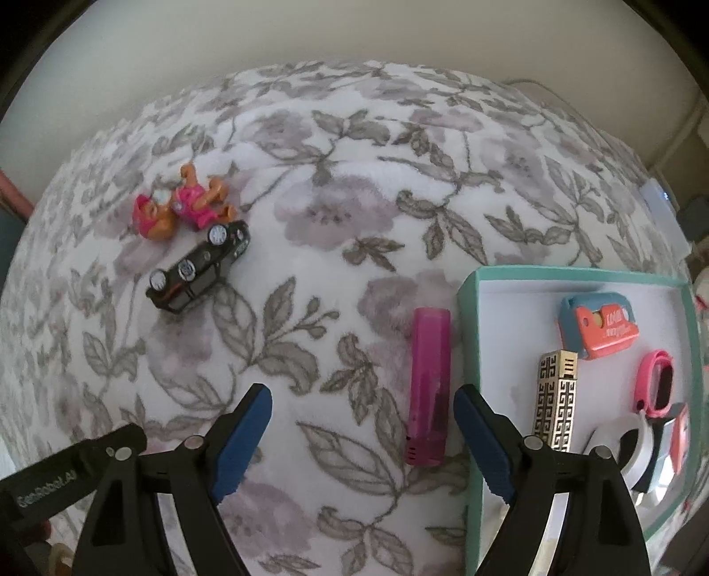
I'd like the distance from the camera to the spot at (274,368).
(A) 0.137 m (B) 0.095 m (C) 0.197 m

A

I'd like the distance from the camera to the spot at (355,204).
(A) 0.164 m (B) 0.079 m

A

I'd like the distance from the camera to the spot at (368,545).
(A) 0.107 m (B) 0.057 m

A

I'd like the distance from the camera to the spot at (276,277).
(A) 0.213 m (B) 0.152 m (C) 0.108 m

B

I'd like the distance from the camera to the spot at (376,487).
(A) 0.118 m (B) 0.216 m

A

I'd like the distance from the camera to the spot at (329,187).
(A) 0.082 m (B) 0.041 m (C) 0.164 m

C

